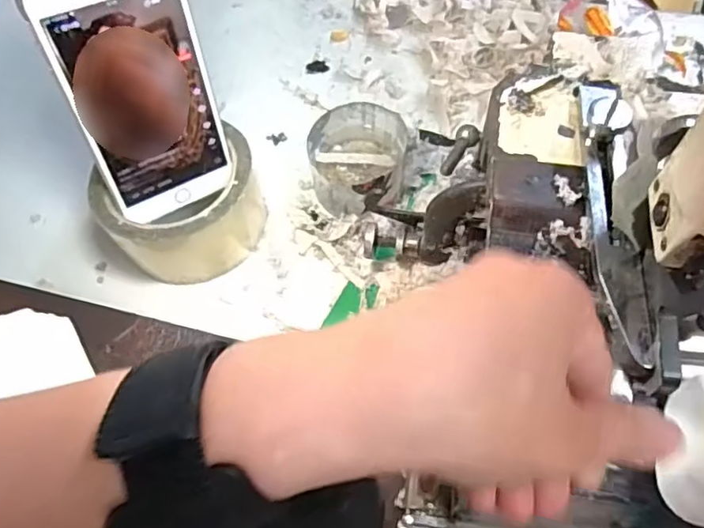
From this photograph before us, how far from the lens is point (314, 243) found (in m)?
0.427

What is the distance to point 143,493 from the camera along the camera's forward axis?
0.149 m

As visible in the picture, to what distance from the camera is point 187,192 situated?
0.402m

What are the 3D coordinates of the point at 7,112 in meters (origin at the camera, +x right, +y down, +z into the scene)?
(-0.308, -0.137, 0.557)

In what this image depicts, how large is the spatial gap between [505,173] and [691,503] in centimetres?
15.6

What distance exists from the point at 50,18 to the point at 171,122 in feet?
0.281

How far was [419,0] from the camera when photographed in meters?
0.514

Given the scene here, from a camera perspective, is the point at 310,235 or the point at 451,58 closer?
the point at 310,235

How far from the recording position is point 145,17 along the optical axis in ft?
1.053

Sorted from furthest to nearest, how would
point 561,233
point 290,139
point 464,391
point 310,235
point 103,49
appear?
point 290,139
point 310,235
point 103,49
point 561,233
point 464,391

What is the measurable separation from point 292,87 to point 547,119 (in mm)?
258

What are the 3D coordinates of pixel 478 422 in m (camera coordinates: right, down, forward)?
(0.032, 0.040, 0.151)

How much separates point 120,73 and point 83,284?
0.160 metres

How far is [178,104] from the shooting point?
1.183 ft

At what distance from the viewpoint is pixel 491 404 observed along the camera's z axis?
5.98 inches

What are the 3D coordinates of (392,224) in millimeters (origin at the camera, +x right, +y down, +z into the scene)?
(29, -28, 424)

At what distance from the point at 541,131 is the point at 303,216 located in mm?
193

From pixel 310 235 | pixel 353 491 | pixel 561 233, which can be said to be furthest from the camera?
pixel 310 235

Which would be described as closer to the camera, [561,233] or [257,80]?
[561,233]

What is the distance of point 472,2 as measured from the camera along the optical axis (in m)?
0.504

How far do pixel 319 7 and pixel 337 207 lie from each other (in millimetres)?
221

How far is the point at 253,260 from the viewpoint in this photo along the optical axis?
428mm

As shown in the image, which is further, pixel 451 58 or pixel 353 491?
pixel 451 58
